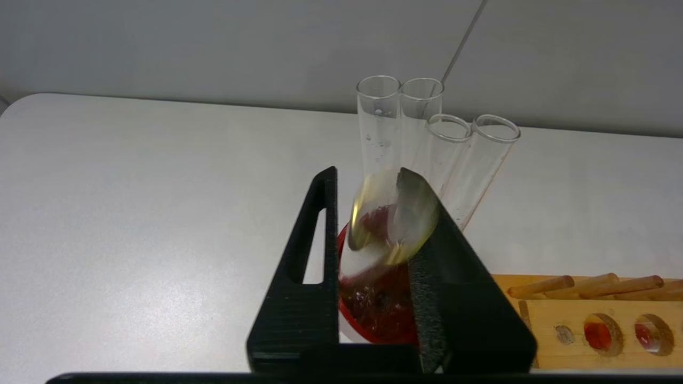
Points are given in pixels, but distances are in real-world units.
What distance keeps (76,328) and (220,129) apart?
7.45 inches

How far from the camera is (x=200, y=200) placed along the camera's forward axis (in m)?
0.29

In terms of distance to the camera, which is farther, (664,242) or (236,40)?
(664,242)

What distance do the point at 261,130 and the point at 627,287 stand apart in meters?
0.30

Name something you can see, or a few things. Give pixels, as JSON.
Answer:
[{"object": "yellow-tinged test tube", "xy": [392, 213]}, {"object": "dark red cup", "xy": [384, 314]}]

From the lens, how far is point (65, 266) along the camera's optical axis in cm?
25.7

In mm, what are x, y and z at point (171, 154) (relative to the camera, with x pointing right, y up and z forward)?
(-148, 31, 305)

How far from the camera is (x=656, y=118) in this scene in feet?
1.15

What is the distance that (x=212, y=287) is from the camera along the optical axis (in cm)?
26.0

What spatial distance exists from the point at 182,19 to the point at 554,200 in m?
0.35

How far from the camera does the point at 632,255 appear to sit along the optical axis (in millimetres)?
304

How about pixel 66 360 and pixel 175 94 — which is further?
pixel 175 94

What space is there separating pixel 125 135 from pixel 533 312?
344mm

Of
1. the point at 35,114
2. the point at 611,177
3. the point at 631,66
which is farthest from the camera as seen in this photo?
the point at 611,177

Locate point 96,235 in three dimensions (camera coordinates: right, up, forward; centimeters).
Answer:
(-19.0, -3.6, 26.9)

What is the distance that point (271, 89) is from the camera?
0.32 meters

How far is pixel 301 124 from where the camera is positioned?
1.087 ft

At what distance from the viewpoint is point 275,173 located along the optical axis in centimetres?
30.6
